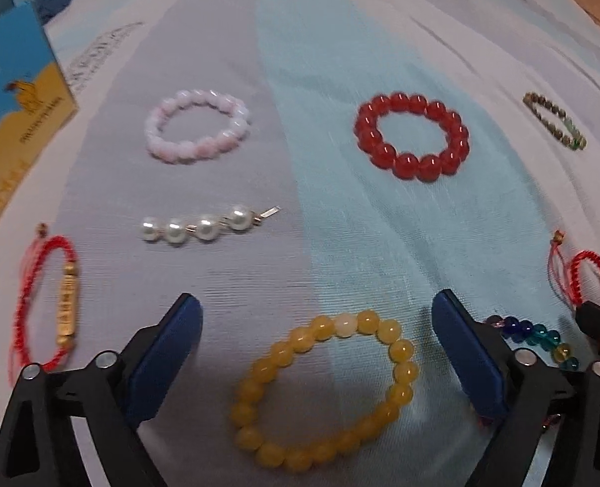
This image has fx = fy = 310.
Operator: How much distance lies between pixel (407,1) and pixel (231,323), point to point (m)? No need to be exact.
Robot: ~0.51 m.
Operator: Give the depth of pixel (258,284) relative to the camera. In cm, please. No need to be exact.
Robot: ~13 cm.
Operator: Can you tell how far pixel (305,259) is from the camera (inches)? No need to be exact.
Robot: ~5 in.
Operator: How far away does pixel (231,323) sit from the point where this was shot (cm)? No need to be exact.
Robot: ~12 cm.
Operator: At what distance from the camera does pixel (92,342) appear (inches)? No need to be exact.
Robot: ~4 in.
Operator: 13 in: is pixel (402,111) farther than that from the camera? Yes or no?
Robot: No.
